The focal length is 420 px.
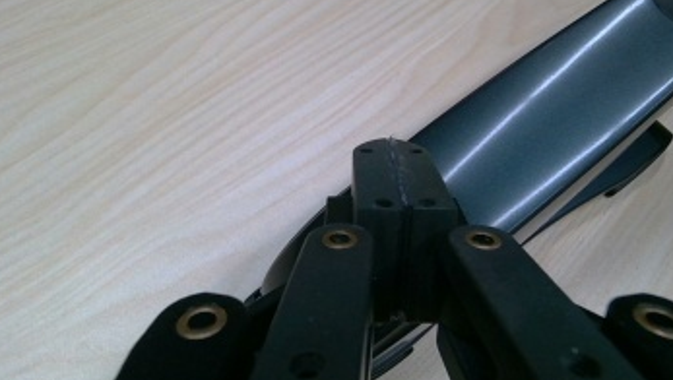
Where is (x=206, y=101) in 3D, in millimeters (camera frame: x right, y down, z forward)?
(-67, -46, 218)

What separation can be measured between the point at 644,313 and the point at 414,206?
0.042 m

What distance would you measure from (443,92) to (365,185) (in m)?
0.157

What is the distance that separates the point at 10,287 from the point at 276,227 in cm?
10.4

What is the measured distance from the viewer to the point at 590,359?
0.050 metres

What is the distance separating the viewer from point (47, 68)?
22.2cm

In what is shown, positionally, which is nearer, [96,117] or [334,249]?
[334,249]

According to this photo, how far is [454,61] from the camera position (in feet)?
0.802

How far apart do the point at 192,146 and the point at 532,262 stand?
17.3 cm

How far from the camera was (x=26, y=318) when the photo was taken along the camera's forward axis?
0.165 metres

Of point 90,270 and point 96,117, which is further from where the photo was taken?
point 96,117

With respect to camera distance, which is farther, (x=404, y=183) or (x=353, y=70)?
(x=353, y=70)

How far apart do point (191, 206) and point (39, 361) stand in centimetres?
7.7

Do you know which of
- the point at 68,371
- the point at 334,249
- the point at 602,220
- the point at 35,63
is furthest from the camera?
the point at 35,63

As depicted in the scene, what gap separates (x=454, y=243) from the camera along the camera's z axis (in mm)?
76

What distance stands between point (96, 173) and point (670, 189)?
284mm

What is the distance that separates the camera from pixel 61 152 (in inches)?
7.85

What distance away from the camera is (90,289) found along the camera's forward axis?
17.1 centimetres

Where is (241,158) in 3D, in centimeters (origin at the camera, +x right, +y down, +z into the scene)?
(-4.5, -1.6, 20.4)

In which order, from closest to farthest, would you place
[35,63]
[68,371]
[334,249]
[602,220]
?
[334,249] → [68,371] → [602,220] → [35,63]

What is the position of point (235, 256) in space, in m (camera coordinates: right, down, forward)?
(-0.042, 0.028, 0.181)

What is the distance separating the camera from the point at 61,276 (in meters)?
0.173

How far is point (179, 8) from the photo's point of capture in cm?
25.0
